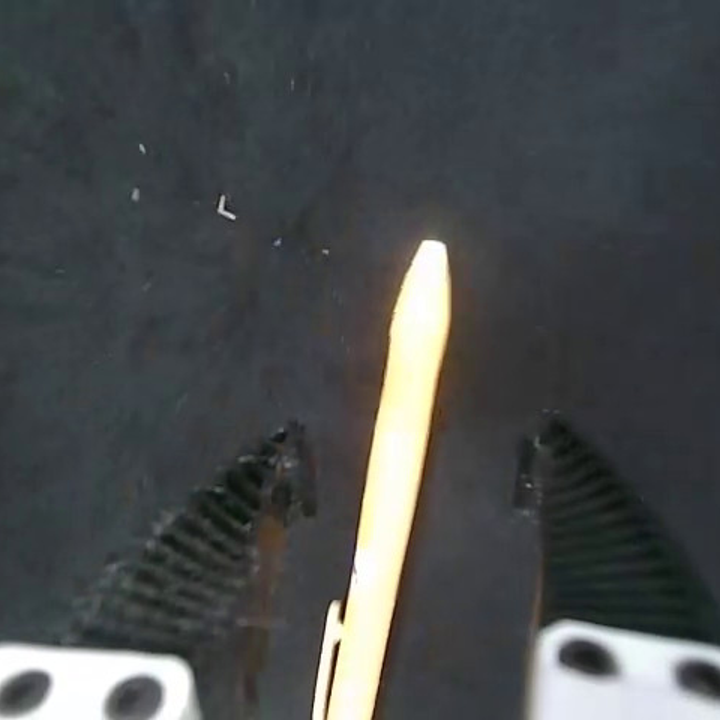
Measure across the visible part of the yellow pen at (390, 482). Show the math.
Actual size ≈ 1.1 cm
Edge pixels: (367, 478), (418, 488)
Size in pixels = √((418 - 367)² + (488 - 478)²) = 52 px
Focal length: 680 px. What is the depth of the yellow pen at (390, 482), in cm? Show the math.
Distance = focal length · actual size / size in pixels = 680 · 1.1 / 52 = 14.4 cm
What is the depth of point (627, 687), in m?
0.074
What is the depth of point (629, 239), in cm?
13.8
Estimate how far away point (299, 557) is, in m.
0.157
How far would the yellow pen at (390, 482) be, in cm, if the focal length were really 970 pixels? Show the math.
Distance = focal length · actual size / size in pixels = 970 · 1.1 / 52 = 20.5 cm
